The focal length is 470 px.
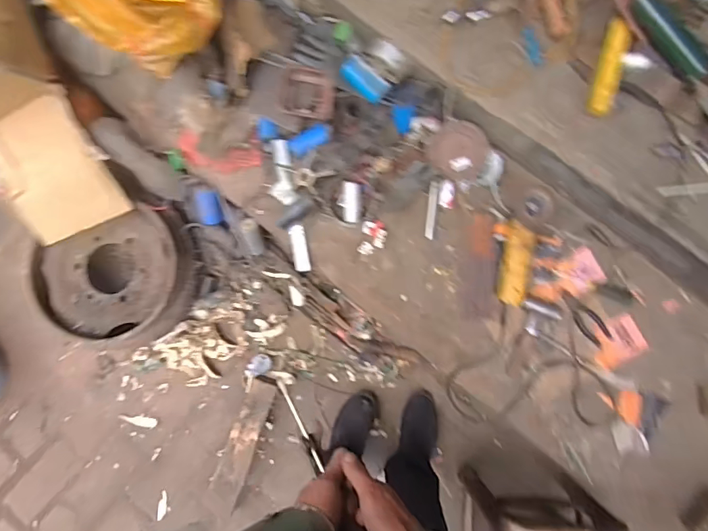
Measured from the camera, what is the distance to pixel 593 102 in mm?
1032

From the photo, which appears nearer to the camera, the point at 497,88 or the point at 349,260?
the point at 497,88

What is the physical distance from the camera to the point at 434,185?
1203 mm

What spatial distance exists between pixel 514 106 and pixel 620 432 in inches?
32.39

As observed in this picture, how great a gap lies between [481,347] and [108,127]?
110.9cm

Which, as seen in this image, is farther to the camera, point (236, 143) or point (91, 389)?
point (91, 389)

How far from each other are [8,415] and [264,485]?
788 millimetres

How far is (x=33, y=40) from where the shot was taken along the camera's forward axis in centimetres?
105.0

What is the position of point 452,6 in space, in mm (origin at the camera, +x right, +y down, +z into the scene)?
(227, -597, 1058)

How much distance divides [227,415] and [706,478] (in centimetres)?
123.2

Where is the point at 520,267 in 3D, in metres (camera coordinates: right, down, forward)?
(0.403, 0.003, 1.150)

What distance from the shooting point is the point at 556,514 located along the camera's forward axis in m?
1.137

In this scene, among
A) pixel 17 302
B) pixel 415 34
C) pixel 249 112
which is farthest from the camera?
pixel 17 302

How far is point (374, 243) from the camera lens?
1.197 metres

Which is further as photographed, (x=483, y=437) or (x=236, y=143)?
(x=483, y=437)

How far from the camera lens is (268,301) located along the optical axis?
1382 millimetres

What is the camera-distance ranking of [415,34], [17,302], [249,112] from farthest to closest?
[17,302] > [249,112] > [415,34]

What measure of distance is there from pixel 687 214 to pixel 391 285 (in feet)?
2.277

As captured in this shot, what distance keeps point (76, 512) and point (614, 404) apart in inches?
59.59

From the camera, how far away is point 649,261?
1.137 metres

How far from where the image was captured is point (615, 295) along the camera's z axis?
1208 mm

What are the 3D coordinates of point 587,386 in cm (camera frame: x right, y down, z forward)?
(56.6, 29.1, 116.6)

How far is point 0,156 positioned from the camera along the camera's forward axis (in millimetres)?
1207
